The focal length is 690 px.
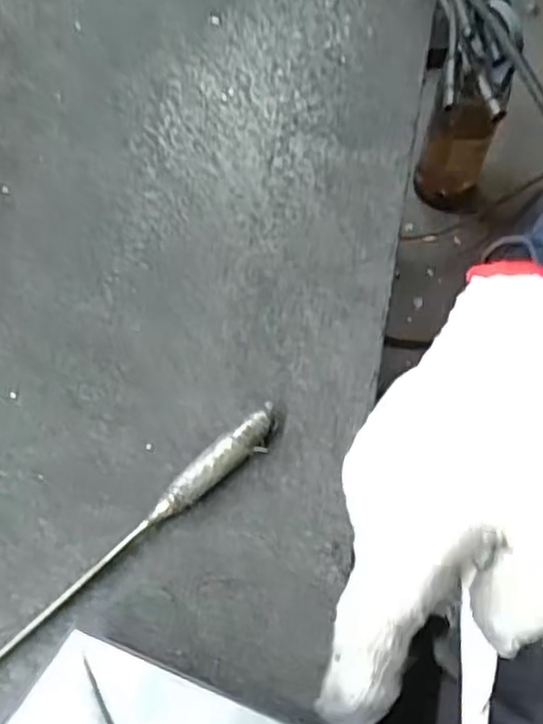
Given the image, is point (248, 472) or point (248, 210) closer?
point (248, 472)

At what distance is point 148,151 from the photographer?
0.419 m

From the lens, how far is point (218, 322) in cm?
37.2

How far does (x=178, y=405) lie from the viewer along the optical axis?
0.353 meters

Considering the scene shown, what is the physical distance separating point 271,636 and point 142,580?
2.62 inches

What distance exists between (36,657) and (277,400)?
16.9 centimetres

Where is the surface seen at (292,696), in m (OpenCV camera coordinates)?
(0.009, 0.152, 0.291)

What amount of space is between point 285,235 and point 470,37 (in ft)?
0.466

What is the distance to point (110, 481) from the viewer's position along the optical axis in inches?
13.29

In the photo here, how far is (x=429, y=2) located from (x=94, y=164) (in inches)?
8.93

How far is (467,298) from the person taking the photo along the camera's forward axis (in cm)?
28.8

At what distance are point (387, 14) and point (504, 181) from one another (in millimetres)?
984

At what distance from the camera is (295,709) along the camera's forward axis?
28.8 centimetres

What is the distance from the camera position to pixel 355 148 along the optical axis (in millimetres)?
419

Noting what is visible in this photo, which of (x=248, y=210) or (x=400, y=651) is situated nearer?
(x=400, y=651)

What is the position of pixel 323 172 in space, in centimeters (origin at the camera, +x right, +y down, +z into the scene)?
(3.0, -10.3, 41.4)

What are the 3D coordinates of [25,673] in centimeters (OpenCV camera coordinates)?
(-11.4, 14.4, 29.9)

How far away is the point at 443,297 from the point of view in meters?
1.302

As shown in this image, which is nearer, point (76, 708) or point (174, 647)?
point (76, 708)

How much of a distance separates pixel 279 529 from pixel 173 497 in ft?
0.175

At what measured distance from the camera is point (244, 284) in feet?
1.253

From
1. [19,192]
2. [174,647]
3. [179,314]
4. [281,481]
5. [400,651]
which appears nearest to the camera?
[400,651]

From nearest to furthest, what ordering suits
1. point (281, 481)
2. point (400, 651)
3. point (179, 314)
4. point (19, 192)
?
point (400, 651)
point (281, 481)
point (179, 314)
point (19, 192)
